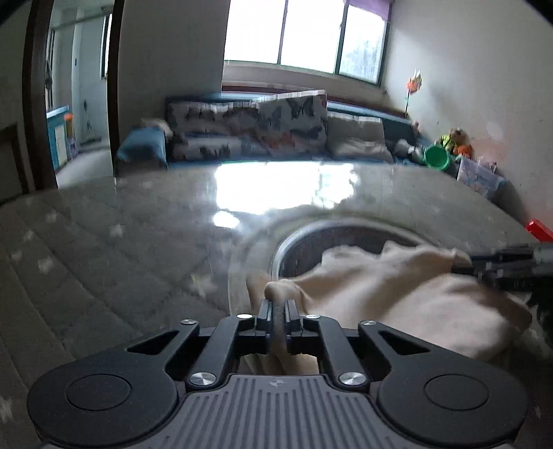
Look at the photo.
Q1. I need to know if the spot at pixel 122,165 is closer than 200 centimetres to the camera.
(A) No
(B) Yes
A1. B

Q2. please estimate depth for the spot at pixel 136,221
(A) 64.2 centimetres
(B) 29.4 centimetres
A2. B

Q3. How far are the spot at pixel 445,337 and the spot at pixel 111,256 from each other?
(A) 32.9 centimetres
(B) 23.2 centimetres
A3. A

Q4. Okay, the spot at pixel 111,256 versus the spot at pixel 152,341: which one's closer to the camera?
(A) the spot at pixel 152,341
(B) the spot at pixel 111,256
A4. A

